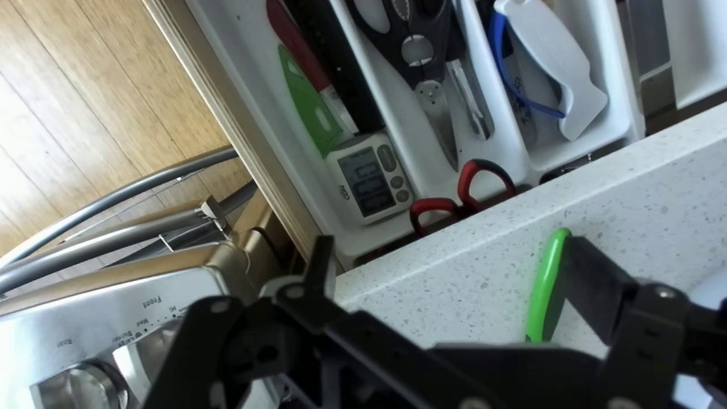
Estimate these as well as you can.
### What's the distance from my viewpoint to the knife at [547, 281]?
Around 26.0 cm.

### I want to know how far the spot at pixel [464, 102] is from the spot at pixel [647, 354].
Around 31.9 cm.

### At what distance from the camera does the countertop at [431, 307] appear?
Around 27.9 cm.

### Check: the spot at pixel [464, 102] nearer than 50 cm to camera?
Yep.

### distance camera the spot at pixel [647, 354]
Around 8.4 cm.

